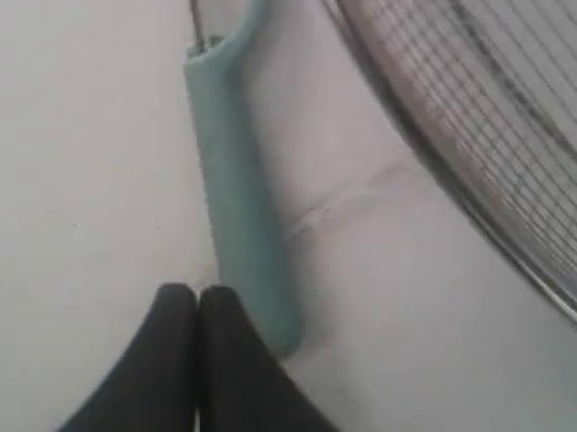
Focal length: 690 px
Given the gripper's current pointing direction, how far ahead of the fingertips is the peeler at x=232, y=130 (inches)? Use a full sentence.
Measured along the approach axis, the fingertips are short of the peeler at x=232, y=130 by 4.1in.
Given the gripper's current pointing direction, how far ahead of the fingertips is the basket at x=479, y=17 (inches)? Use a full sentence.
Measured along the approach axis, the fingertips are short of the basket at x=479, y=17 by 4.7in.
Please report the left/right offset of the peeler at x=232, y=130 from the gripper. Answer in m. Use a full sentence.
In the left-right direction, the peeler at x=232, y=130 is displaced from the claw by 0.014m to the right.
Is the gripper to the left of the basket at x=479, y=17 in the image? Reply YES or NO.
YES
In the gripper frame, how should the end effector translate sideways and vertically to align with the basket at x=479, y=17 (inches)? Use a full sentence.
Aligning the claw with the basket at x=479, y=17 in the gripper's frame takes 3.6in to the right and 1.4in up.
